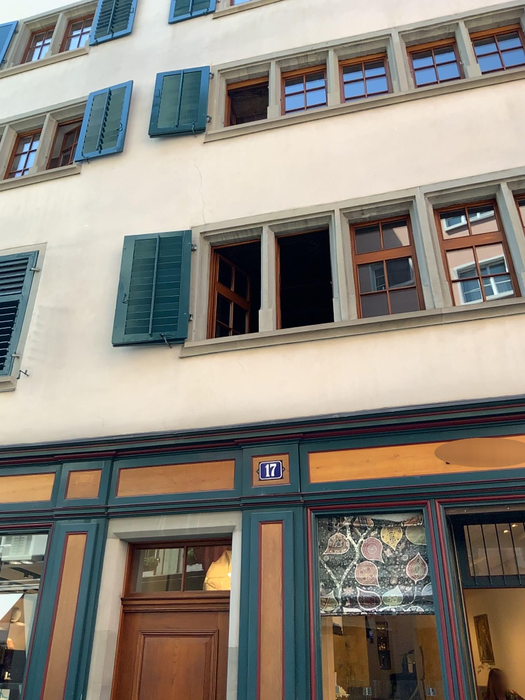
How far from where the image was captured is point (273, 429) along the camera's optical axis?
4.88 meters

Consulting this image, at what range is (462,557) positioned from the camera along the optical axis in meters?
4.20

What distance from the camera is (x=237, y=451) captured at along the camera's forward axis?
4934 millimetres

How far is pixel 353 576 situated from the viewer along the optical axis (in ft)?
14.5

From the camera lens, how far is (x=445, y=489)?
4.39 meters

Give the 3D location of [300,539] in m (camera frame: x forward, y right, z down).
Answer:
(4.55, 0.29, 1.48)

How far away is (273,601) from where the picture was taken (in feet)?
14.3

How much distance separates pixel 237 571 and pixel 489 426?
2.24 m

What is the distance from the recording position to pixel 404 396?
15.9 feet

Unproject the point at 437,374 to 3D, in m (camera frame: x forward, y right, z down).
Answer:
(4.80, 1.43, 0.22)

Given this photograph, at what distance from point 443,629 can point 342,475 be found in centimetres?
127

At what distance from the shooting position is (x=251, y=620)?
14.3 feet

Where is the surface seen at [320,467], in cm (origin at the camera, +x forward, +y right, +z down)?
(473, 46, 97)

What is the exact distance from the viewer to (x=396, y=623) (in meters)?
4.24
